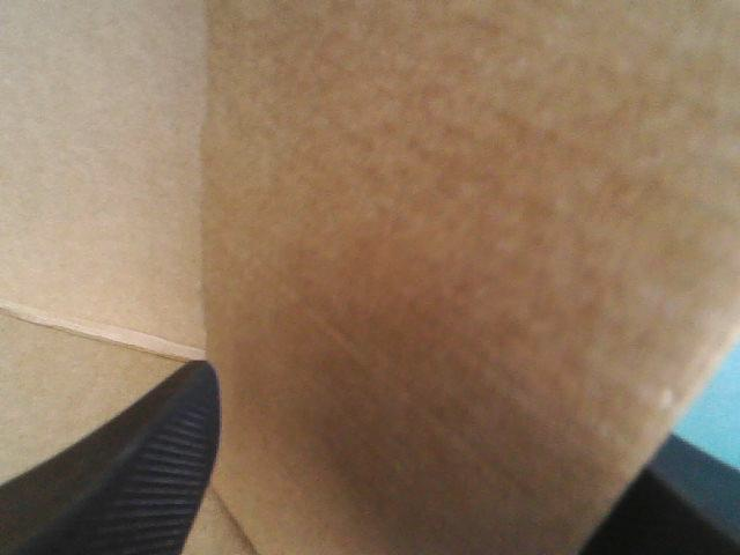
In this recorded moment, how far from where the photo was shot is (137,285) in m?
0.217

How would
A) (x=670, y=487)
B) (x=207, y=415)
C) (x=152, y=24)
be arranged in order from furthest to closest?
(x=152, y=24), (x=207, y=415), (x=670, y=487)

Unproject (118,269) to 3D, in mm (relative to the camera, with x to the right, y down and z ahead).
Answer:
(-94, 7, 217)

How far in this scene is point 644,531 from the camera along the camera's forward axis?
79mm

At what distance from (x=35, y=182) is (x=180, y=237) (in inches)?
2.25

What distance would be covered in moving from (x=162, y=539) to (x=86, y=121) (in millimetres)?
163

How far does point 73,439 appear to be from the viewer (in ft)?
0.754

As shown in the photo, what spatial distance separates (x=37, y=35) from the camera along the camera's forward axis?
0.669 feet

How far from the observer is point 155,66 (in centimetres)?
20.3

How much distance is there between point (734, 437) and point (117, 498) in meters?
0.215

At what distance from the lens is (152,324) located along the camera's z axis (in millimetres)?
219

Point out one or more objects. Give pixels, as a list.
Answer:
- board (463,230)

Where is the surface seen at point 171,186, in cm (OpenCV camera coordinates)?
(-7.2, -2.3, 21.0)

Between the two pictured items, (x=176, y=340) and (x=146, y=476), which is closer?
(x=146, y=476)

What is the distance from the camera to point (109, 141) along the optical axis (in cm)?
20.9

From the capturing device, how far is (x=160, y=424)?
0.093m

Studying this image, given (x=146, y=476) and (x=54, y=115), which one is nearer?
(x=146, y=476)

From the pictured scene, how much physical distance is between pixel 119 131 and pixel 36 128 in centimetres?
3.1
